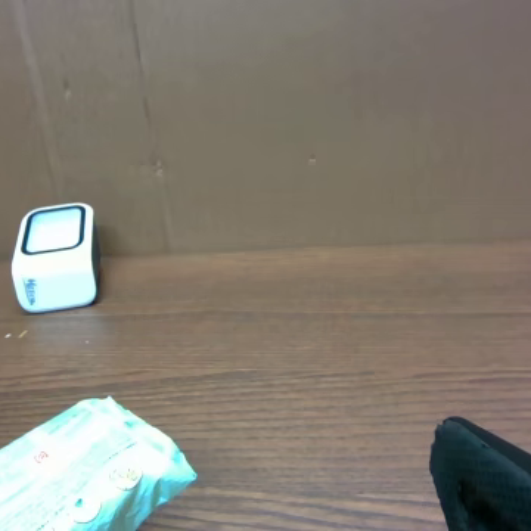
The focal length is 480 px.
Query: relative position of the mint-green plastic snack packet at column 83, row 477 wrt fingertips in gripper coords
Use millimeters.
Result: left by 48 mm / down by 84 mm / forward by 64 mm
